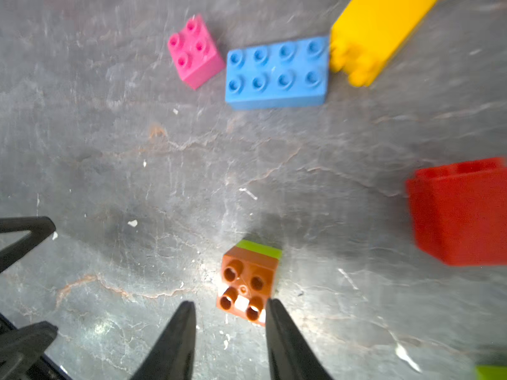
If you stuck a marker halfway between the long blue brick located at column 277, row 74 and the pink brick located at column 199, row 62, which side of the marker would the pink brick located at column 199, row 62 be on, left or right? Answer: Left
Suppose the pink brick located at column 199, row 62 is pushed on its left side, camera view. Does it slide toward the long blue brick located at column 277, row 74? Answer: Yes
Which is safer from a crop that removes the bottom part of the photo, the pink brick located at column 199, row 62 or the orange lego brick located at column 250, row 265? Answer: The pink brick
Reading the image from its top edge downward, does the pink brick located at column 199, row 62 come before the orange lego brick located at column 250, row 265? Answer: Yes
